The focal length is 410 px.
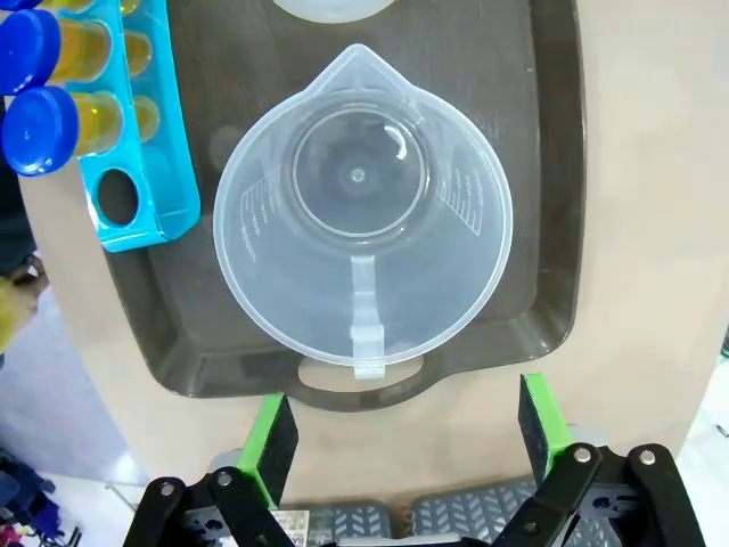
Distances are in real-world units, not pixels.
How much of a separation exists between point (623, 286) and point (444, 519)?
0.823 feet

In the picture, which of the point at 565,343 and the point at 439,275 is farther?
the point at 565,343

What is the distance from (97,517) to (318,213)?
2.719 m

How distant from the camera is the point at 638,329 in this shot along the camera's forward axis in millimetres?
292

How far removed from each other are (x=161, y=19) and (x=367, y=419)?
0.310 m

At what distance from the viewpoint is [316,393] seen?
264 millimetres

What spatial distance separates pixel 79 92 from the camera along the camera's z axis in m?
0.145

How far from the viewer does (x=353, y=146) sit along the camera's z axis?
22.4 centimetres

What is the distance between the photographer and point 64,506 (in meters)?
1.814

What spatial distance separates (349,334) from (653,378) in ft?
1.071

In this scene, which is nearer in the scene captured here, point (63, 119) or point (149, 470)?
point (63, 119)

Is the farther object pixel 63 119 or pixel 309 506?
pixel 309 506

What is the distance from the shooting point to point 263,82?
0.676ft

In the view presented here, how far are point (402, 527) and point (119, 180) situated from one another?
1.290 feet

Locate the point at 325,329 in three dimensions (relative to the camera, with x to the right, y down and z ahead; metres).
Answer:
(-0.016, 0.019, 0.156)

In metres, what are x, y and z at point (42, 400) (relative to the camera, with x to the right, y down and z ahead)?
(-1.530, 0.567, 1.454)

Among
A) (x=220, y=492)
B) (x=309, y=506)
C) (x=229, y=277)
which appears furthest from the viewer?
(x=309, y=506)

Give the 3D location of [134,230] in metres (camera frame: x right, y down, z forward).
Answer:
(-0.116, -0.024, 0.182)

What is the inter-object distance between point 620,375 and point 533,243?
168mm

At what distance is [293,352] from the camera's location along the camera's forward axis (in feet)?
0.923

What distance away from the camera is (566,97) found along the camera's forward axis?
0.196 meters

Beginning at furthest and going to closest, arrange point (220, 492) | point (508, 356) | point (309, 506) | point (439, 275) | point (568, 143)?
point (309, 506)
point (508, 356)
point (568, 143)
point (439, 275)
point (220, 492)

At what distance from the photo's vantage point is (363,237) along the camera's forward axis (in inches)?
9.60
